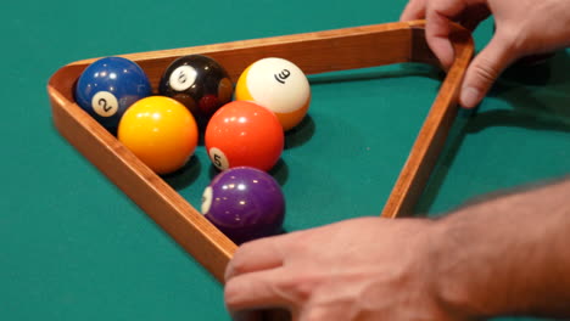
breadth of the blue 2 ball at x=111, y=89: 54 mm
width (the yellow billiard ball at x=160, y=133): 58 mm
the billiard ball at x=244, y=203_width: 57 mm
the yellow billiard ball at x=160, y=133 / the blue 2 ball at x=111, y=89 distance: 63 mm
